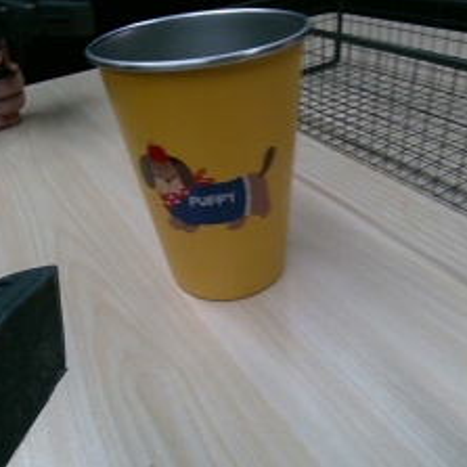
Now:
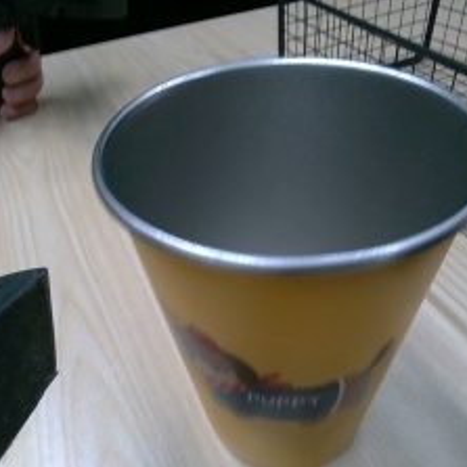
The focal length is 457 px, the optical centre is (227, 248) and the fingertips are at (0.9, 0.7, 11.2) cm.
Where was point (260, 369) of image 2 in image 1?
[193, 167]
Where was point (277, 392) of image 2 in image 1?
[206, 189]
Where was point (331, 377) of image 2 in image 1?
[238, 175]
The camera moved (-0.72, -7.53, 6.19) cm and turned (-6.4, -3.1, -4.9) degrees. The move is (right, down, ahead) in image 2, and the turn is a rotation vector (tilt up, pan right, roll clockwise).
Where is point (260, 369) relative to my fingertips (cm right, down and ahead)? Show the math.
In image 1: (193, 167)
Lens distortion: small
Without the rotation = (193, 167) rotated by (6.4, 3.1, 4.9) degrees = (227, 112)
Parallax in y = 112 - 369 = -257 px
Pixels from centre = 112 - 248 = -136 px
Depth = (focal length · move down - pixels from centre · move ahead) / parallax = (457 · (-7.53) - (-136) · 6.19) / (-257) = (-3441.21 - (-841.84)) / (-257) = -2599.37 / (-257) = 10.1 cm
Right of the camera = (x - centre x) · depth / focal length = (260 - 227) · 10.1 / 457 = 0.7 cm
Down from the camera = (y - centre y) · depth / focal length = (369 - 248) · 10.1 / 457 = 2.7 cm
Offset = (right, down, depth) - fingertips = (0.7, 2.7, 10.1) - (0.9, 0.7, 11.2) = (-0.2, 2.0, -1.1) cm
Would closing now pinch that exact spot? maybe
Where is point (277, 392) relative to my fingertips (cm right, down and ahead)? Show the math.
In image 1: (206, 189)
Lens distortion: small
Without the rotation = (206, 189) rotated by (6.4, 3.1, 4.9) degrees = (238, 136)
Parallax in y = 136 - 392 = -256 px
Pixels from centre = 136 - 248 = -112 px
Depth = (focal length · move down - pixels from centre · move ahead) / parallax = (457 · (-7.53) - (-112) · 6.19) / (-256) = (-3441.21 - (-693.28)) / (-256) = -2747.93 / (-256) = 10.7 cm
Right of the camera = (x - centre x) · depth / focal length = (277 - 227) · 10.7 / 457 = 1.2 cm
Down from the camera = (y - centre y) · depth / focal length = (392 - 248) · 10.7 / 457 = 3.4 cm
Offset = (right, down, depth) - fingertips = (1.2, 3.4, 10.7) - (0.9, 0.7, 11.2) = (0.3, 2.7, -0.5) cm
Would closing now pinch that exact spot? no
